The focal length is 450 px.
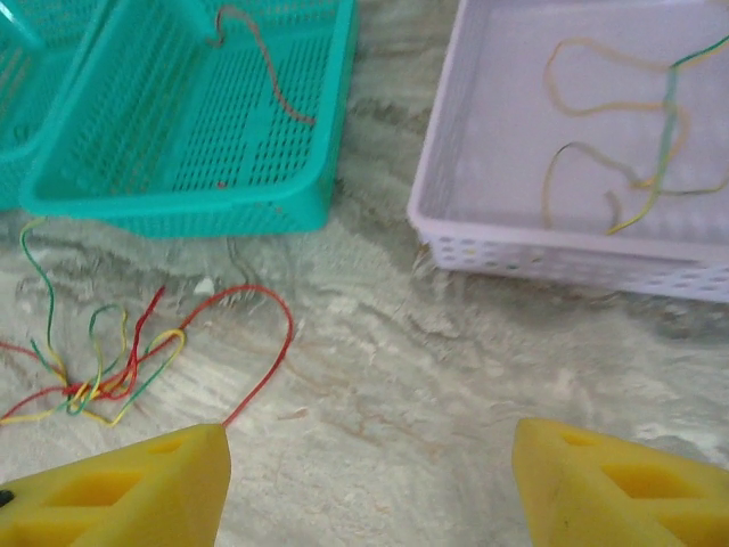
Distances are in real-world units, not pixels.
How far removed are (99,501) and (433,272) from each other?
0.300m

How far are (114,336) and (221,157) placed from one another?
205 millimetres

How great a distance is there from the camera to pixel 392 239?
376 millimetres

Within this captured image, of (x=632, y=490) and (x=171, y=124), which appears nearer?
(x=632, y=490)

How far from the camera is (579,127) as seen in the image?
0.378 meters

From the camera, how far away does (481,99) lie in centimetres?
41.6

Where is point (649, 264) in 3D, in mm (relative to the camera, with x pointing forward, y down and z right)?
(264, -5, 170)

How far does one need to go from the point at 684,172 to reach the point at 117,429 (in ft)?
1.607

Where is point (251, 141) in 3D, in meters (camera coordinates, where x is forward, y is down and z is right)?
(0.465, -0.138, -0.120)

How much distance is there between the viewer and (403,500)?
0.940ft

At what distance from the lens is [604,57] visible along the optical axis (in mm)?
405

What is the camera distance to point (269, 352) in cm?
35.7

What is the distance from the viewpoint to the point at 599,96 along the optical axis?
15.26 inches

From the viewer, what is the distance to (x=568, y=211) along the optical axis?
346 millimetres

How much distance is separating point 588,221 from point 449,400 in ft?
0.567

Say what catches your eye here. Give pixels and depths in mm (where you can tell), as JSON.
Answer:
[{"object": "reddish cable", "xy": [264, 56]}, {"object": "teal basket", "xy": [171, 211], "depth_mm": 309}, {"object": "counter", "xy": [456, 342], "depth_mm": 325}]

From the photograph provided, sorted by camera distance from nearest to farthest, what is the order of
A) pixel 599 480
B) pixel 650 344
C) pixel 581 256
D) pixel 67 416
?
1. pixel 599 480
2. pixel 581 256
3. pixel 650 344
4. pixel 67 416

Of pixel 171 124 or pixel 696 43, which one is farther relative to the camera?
pixel 171 124
